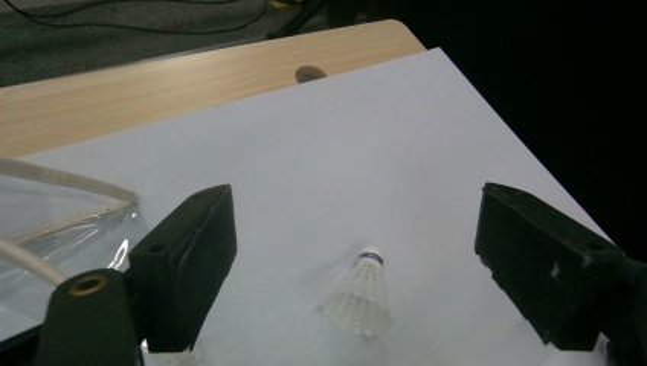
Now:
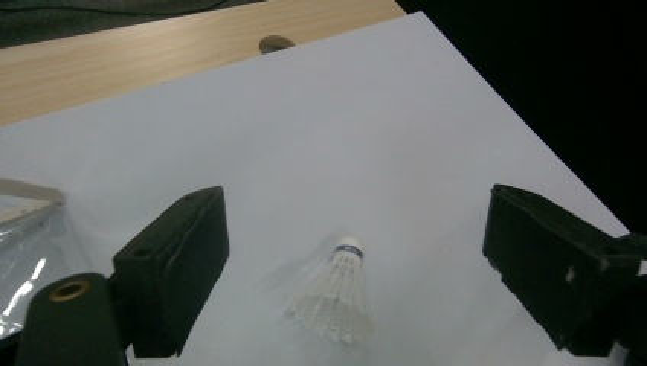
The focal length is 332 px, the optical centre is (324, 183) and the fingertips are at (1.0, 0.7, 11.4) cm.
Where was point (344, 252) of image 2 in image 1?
[367, 258]
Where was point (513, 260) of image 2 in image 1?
[502, 256]
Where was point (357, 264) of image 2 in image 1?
[379, 269]
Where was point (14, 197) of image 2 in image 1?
[107, 197]
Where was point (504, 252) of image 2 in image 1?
[494, 249]
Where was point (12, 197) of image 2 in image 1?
[106, 197]
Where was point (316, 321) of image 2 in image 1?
[341, 316]
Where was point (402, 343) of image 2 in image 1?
[415, 341]
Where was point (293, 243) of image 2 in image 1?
[323, 248]
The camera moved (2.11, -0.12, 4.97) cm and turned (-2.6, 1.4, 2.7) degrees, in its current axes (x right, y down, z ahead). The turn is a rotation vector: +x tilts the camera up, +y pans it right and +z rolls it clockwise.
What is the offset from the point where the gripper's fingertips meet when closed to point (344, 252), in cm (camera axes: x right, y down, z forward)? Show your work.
Match in image 1: (367, 258)
Lens distortion: small
With the camera's turn undone = (367, 258) rotated by (2.6, -1.4, -2.7) degrees = (362, 240)
Parallax in x = 362 - 344 = 18 px
Pixels from centre = 362 - 324 = 38 px
Depth = (focal length * move right - pixels from centre * move ahead) / parallax = (332 * 2.11 - 38 * 4.97) / 18 = (700.52 - 188.86) / 18 = 511.66 / 18 = 28.4 cm
Right of the camera = (x - centre x) * depth / focal length = (344 - 324) * 28.4 / 332 = 1.7 cm
Down from the camera = (y - centre y) * depth / focal length = (252 - 183) * 28.4 / 332 = 5.9 cm
From the fingertips = (right, down, depth) - fingertips = (1.7, 5.9, 28.4) - (1.0, 0.7, 11.4) = (0.7, 5.2, 17.0) cm
Would the fingertips close on that exact spot? no
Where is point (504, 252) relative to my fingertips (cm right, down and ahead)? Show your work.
Match in image 1: (494, 249)
Lens distortion: small
With the camera's turn undone = (494, 249) rotated by (2.6, -1.4, -2.7) degrees = (485, 225)
Parallax in y = 225 - 252 = -27 px
Pixels from centre = 225 - 183 = 42 px
Depth = (focal length * move down - pixels from centre * move ahead) / parallax = (332 * (-0.12) - 42 * 4.97) / (-27) = (-39.84 - 208.74) / (-27) = -248.58 / (-27) = 9.2 cm
Right of the camera = (x - centre x) * depth / focal length = (504 - 324) * 9.2 / 332 = 5.0 cm
Down from the camera = (y - centre y) * depth / focal length = (252 - 183) * 9.2 / 332 = 1.9 cm
From the fingertips = (right, down, depth) - fingertips = (5.0, 1.9, 9.2) - (1.0, 0.7, 11.4) = (4.0, 1.2, -2.2) cm
Would the fingertips close on that exact spot? maybe
